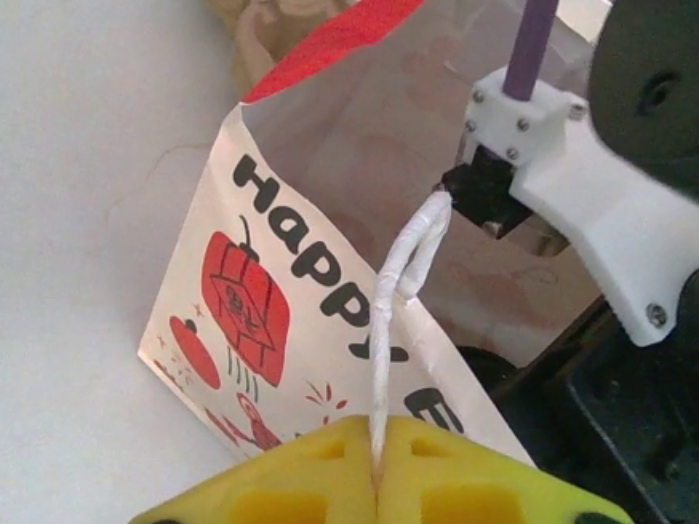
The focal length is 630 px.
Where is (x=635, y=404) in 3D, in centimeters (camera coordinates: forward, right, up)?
(14.9, 6.8, -3.4)

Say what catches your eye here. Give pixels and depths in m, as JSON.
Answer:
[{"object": "bag", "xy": [275, 264], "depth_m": 0.156}]

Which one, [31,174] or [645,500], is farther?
[31,174]

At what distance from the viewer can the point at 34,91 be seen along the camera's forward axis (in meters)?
0.418

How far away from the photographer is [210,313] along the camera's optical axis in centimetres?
20.7

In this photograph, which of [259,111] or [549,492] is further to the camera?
[259,111]

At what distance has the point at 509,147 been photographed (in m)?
0.163

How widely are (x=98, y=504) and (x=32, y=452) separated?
0.146ft

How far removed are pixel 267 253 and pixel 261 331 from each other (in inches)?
1.47

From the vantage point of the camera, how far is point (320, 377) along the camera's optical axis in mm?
175

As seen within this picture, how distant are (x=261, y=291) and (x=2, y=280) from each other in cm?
27.0

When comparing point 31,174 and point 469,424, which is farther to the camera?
point 31,174

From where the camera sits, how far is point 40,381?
1.180ft

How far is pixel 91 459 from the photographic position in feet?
1.161

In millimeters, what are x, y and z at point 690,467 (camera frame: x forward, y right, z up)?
(148, 80, -48)

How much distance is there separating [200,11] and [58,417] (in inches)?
12.26

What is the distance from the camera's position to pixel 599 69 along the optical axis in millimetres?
101

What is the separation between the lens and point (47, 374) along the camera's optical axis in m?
0.361
